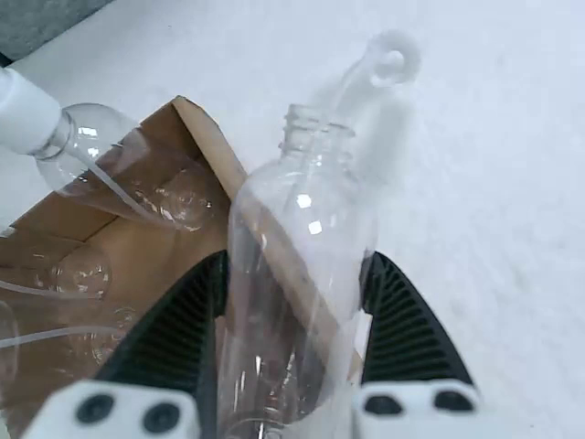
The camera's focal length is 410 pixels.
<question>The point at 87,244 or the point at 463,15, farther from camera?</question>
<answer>point at 87,244</answer>
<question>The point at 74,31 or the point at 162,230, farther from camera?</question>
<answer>point at 74,31</answer>
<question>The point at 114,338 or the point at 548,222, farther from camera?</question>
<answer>point at 114,338</answer>
